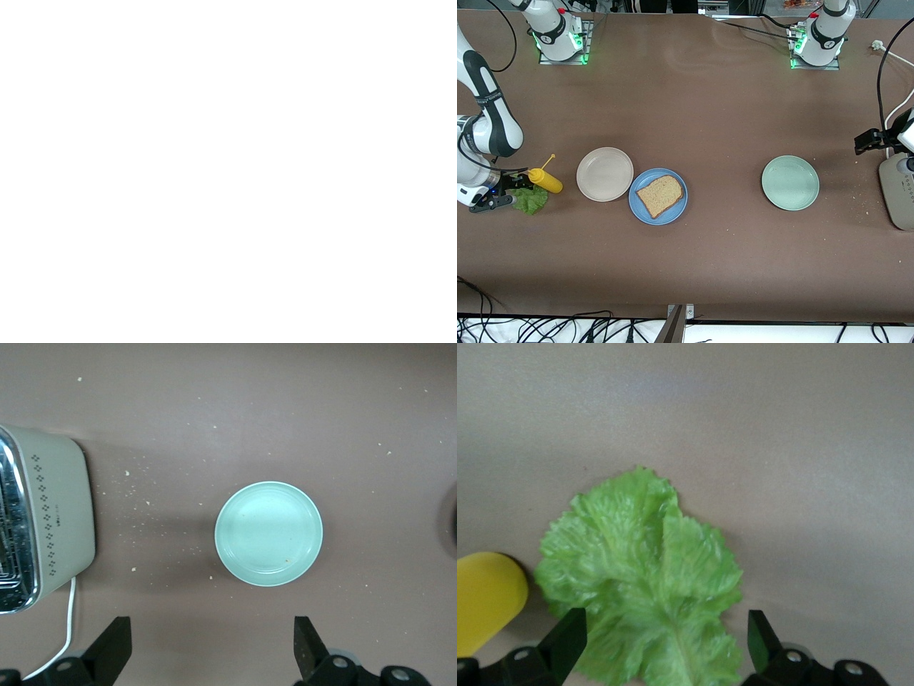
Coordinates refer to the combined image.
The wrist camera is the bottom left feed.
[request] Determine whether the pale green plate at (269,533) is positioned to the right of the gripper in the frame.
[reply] yes
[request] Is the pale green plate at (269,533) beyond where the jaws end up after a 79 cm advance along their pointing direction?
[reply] no
